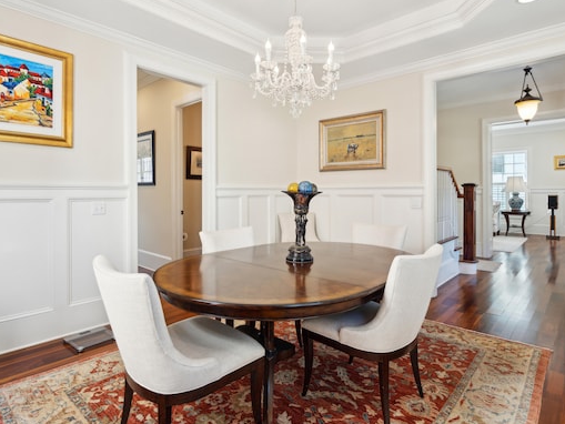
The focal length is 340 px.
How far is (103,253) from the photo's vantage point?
2.79 meters

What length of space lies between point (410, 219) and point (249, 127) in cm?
209

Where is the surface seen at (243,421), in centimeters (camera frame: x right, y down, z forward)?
(-19, 100, 165)

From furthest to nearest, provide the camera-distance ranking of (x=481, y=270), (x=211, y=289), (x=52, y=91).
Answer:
(x=481, y=270)
(x=52, y=91)
(x=211, y=289)

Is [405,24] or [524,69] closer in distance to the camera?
[405,24]

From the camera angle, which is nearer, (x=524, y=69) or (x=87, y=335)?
(x=87, y=335)

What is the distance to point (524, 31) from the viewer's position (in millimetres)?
2833

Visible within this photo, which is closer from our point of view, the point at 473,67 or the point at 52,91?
the point at 52,91

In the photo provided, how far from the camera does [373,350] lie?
157cm

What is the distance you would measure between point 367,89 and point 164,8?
2351 mm

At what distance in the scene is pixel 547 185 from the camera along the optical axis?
8.18m

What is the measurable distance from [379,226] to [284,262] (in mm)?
1163

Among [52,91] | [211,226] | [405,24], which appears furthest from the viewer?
[211,226]

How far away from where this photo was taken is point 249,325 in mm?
2039

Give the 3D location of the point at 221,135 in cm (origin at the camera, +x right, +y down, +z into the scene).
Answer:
(-67, -83, 366)

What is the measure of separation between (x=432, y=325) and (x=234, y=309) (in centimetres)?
216

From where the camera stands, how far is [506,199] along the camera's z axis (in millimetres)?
8801

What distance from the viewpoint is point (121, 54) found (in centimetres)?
280

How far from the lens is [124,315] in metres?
1.18

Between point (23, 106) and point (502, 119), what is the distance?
19.9 ft

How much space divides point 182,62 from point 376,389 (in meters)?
3.16

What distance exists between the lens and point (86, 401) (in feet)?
5.84

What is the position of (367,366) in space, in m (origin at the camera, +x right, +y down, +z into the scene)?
(0.54, 0.98, 2.17)
